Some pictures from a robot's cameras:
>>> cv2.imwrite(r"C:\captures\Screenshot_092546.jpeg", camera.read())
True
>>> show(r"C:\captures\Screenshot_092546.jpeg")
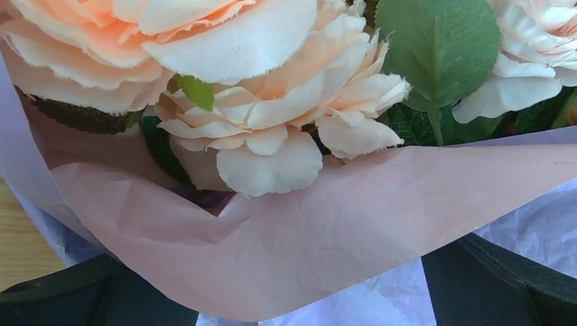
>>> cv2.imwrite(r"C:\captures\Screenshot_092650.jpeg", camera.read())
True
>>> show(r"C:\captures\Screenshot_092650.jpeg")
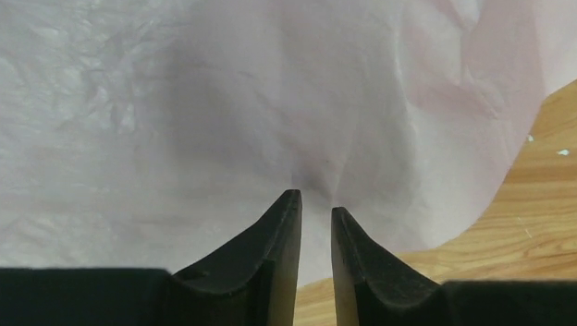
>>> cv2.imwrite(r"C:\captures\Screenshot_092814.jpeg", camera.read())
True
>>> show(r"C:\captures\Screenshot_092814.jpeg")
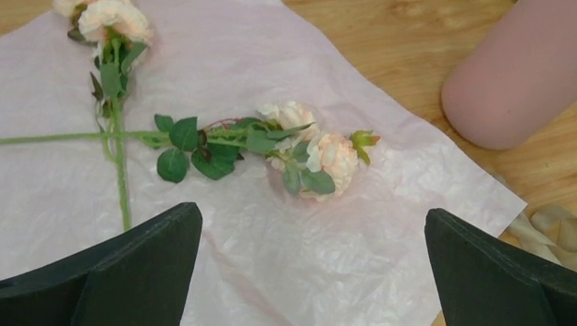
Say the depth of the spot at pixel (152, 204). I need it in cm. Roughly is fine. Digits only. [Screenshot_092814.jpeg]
41
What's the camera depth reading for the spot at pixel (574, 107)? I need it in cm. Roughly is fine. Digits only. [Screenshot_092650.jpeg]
18
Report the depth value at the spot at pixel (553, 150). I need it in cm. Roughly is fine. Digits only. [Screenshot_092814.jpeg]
49
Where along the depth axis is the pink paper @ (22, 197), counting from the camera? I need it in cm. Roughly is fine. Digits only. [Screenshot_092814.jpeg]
40
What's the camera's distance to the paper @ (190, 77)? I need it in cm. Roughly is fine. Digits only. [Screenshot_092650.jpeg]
13
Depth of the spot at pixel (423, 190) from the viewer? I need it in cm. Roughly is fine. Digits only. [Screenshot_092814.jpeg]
44
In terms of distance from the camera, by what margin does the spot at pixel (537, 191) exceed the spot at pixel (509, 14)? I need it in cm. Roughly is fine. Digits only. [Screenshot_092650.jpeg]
5
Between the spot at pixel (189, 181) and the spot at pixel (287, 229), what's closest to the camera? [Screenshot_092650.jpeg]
spot at pixel (287, 229)
